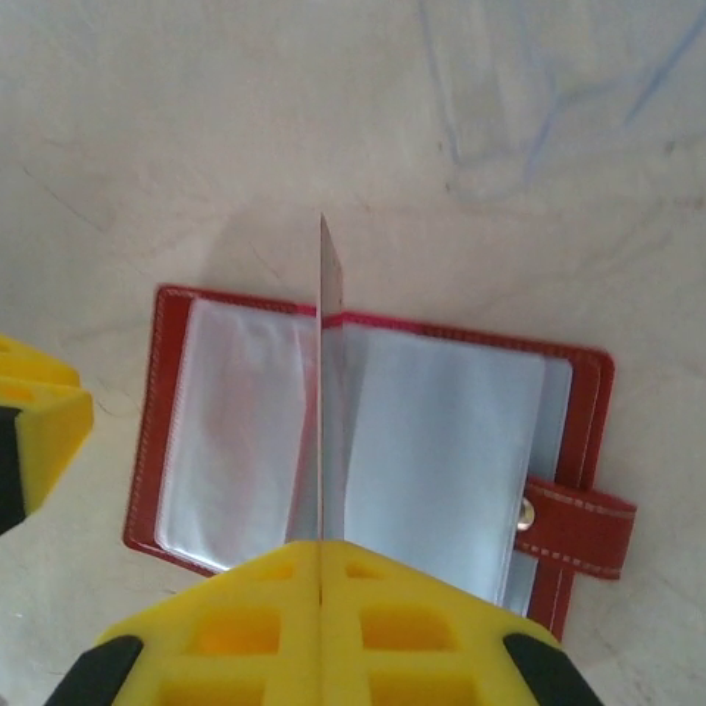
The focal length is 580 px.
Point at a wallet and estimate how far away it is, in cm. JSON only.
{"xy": [469, 444], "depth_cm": 17.3}
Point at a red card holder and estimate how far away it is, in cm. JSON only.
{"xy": [577, 533], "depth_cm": 16.2}
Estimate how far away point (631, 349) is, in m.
0.166
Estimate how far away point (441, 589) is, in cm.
7.3
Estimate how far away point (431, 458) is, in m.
0.177
